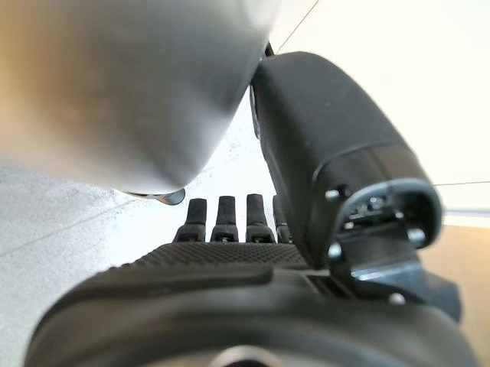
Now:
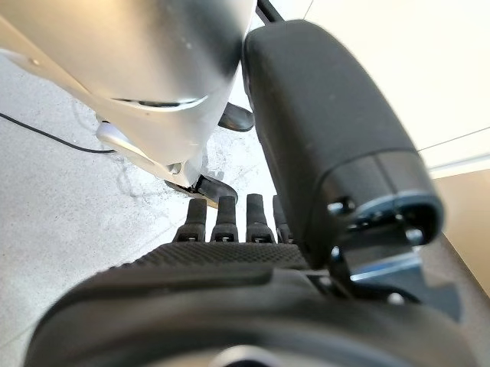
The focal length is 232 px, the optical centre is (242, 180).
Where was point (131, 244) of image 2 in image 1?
[62, 219]
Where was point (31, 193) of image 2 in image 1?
out of view
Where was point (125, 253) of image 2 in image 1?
[54, 227]
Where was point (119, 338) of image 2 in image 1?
on the gripper
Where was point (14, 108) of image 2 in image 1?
out of view
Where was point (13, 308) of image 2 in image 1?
out of view
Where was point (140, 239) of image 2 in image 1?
[73, 216]
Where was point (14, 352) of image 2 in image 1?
out of view
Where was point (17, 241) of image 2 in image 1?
out of view
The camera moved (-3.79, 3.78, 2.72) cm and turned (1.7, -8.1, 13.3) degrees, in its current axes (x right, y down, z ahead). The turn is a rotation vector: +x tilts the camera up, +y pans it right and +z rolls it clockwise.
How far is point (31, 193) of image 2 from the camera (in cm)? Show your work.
Same point in image 1: out of view, so can't triangulate
Estimated depth ≈ 52.0 cm
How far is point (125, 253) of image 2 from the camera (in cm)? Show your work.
Same point in image 1: (54, 227)
Lens distortion: small
With the camera's turn undone = (54, 227) rotated by (-1.7, 8.1, -13.3) degrees = (116, 265)
Parallax in y = 265 - 253 = 12 px
Pixels from centre = 265 - 180 = 85 px
Depth = (focal length * move down - pixels from centre * move ahead) / parallax = (232 * 3.78 - 85 * 2.72) / 12 = (876.96 - 231.2) / 12 = 645.76 / 12 = 53.8 cm
